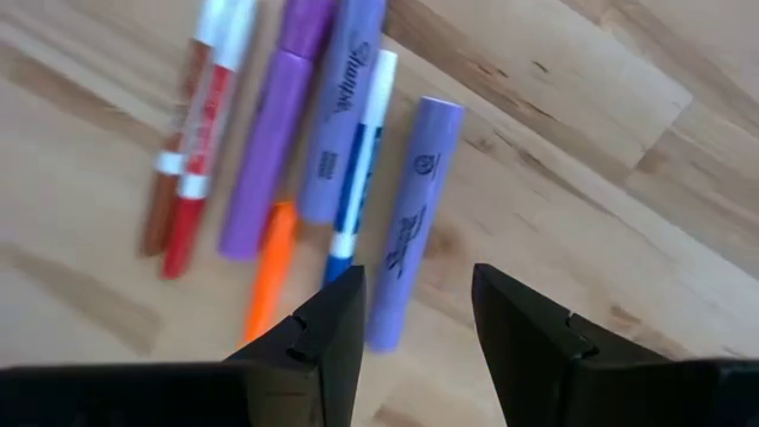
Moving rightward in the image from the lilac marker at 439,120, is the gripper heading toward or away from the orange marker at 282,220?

away from

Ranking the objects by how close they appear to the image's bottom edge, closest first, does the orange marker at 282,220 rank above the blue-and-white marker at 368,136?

yes

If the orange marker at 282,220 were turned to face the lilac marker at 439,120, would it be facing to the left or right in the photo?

right

